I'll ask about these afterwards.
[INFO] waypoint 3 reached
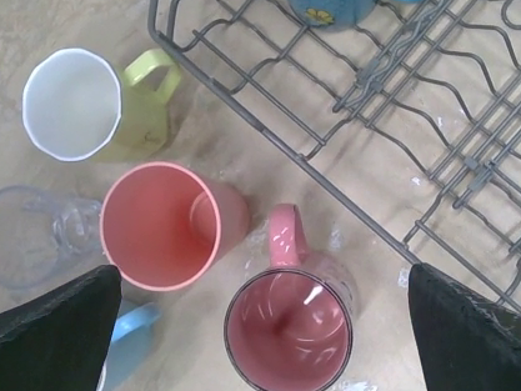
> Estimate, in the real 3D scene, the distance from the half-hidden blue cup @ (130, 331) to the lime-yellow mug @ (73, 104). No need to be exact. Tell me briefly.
approx 19 cm
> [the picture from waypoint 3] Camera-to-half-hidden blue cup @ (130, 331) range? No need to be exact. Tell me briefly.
37 cm.
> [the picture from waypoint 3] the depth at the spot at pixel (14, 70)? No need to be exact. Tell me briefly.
51 cm, roughly.
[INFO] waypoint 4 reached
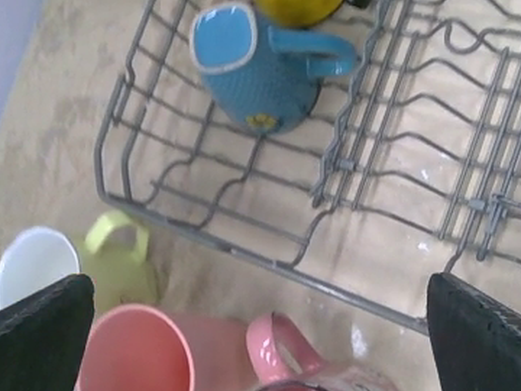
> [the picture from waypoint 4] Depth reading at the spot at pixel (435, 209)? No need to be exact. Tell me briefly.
It's 41 cm away.
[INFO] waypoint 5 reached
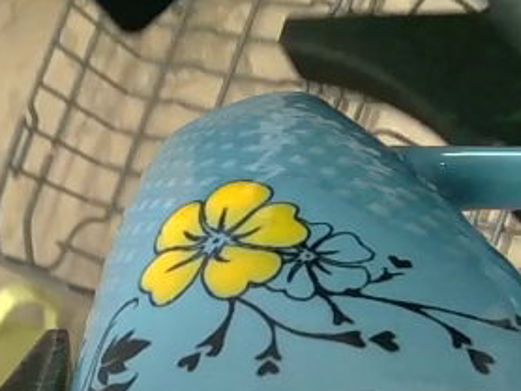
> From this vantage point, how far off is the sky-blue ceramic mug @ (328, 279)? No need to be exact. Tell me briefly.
It's roughly 9 cm from the lens.
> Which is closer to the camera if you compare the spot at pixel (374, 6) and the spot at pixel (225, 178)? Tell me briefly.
The spot at pixel (225, 178) is closer to the camera.
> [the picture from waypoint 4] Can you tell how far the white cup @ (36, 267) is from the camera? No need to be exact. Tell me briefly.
It's roughly 45 cm from the lens.
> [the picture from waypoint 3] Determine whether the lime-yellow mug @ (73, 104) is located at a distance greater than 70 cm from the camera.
no
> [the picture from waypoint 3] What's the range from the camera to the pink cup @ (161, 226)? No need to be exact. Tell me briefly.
It's roughly 41 cm from the lens.
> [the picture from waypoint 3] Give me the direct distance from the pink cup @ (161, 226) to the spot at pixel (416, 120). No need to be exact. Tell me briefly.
Roughly 23 cm in a straight line.
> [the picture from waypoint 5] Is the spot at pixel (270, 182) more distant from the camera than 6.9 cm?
yes
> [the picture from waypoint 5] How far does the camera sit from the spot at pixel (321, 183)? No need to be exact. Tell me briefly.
The spot at pixel (321, 183) sits about 11 cm away.
